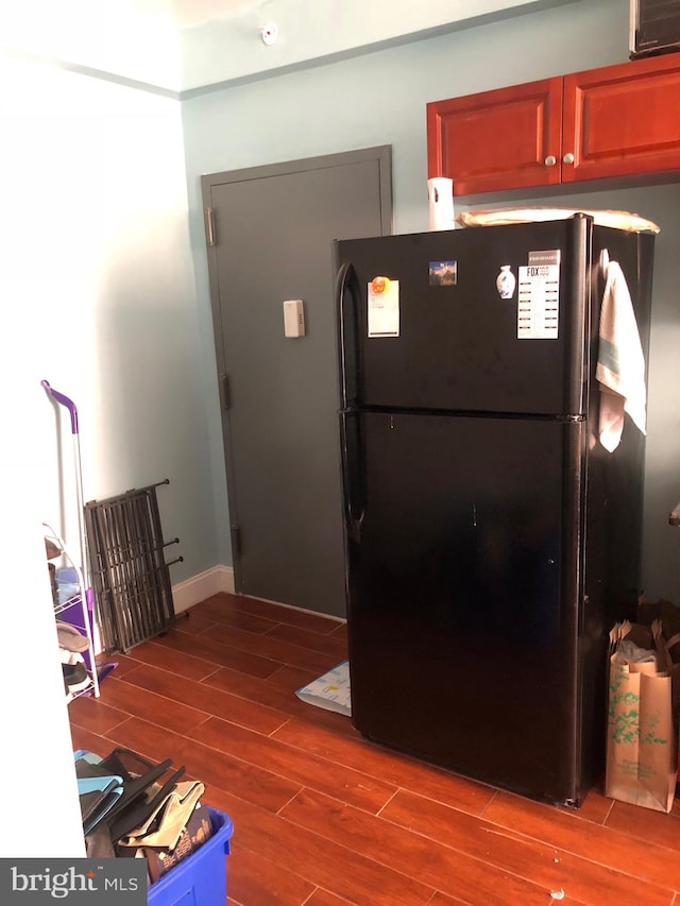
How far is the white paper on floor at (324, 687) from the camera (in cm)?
280.3
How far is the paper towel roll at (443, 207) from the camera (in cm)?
222.9
